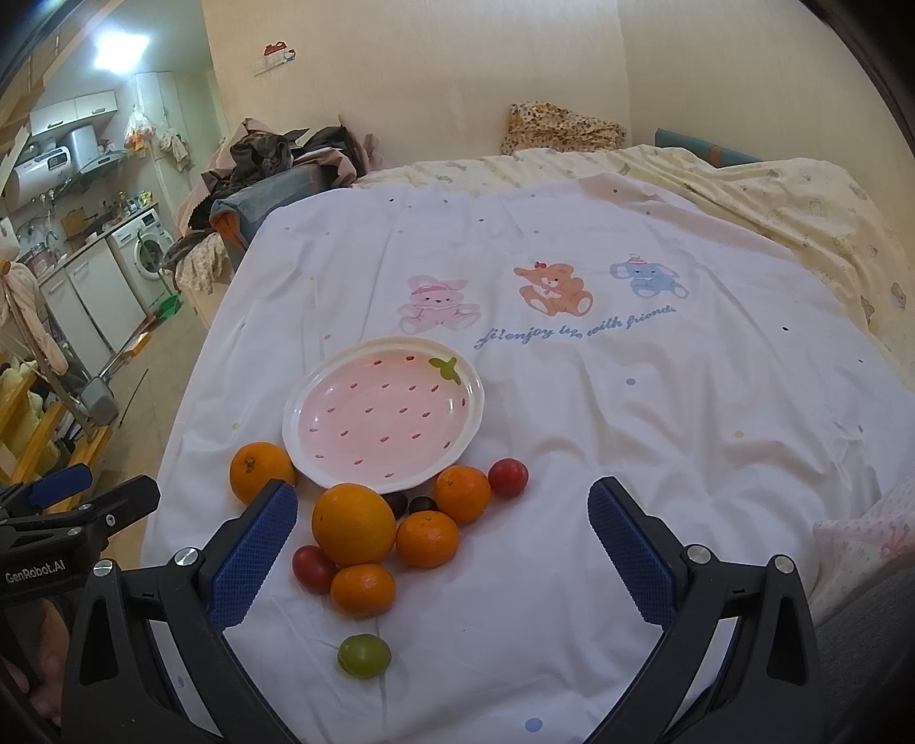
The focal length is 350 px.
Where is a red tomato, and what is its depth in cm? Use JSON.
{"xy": [506, 476], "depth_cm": 25.8}
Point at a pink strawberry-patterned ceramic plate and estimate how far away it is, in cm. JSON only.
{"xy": [392, 409], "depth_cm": 35.8}
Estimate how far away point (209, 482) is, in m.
0.281
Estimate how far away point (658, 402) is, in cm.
29.5
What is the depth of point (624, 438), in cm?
27.6
